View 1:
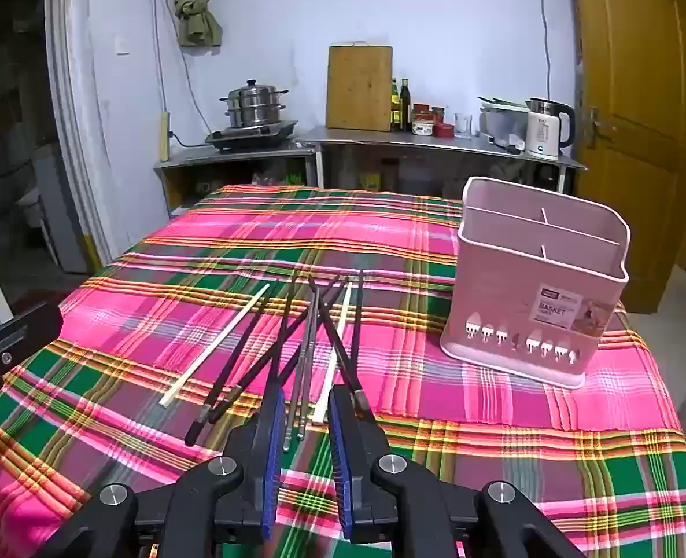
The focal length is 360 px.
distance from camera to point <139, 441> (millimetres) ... 218
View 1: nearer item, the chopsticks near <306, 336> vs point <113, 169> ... chopsticks near <306, 336>
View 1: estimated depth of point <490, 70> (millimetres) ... 1420
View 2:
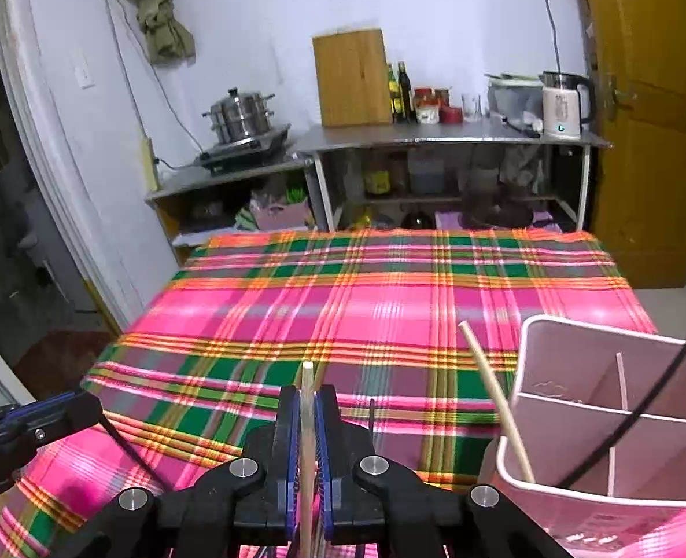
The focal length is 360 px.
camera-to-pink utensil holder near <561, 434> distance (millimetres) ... 164
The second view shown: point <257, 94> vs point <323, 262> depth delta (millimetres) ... 708
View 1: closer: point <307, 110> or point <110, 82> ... point <110, 82>
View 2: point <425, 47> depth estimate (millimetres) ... 1283
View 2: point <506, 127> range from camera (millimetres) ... 1175
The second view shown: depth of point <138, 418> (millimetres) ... 338
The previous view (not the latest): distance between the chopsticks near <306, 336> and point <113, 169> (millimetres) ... 1321
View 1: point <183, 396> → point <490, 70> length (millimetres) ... 1838
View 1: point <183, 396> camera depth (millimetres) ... 263
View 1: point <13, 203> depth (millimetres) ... 2150
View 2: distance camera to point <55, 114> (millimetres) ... 845
